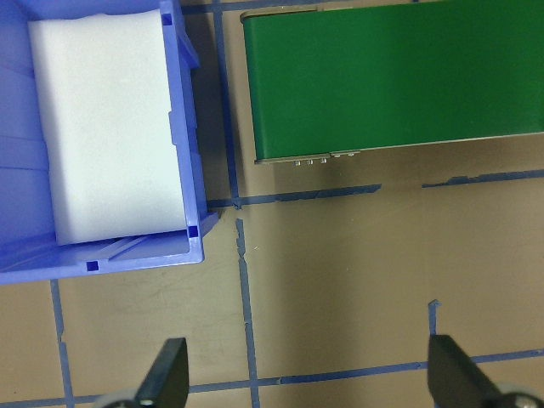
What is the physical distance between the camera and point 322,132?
1.415ft

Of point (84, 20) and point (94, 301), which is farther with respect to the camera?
point (94, 301)

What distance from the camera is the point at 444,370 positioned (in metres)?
0.13

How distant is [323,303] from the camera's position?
516 millimetres

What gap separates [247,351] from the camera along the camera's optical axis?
520mm

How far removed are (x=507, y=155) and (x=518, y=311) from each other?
8.13 inches

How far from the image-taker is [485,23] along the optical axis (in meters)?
0.42

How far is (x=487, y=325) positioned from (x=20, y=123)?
0.61 m

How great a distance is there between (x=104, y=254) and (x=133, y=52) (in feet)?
0.77

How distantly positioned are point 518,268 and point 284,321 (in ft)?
1.03

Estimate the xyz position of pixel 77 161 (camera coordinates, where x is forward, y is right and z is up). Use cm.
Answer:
(46.0, -23.1, 5.0)

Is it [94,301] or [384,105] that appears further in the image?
[94,301]

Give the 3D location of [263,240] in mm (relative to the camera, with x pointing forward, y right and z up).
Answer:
(509, -16, -47)

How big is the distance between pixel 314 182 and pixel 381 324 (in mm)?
207

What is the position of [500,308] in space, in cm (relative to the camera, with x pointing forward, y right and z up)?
(51.9, 29.7, -13.7)

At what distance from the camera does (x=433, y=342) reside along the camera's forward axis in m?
0.14

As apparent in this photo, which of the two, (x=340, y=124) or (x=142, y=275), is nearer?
(x=340, y=124)

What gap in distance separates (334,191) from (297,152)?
0.10 m

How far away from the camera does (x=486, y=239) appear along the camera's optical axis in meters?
0.51

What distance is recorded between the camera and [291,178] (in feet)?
1.65

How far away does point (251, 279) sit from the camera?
0.51 metres
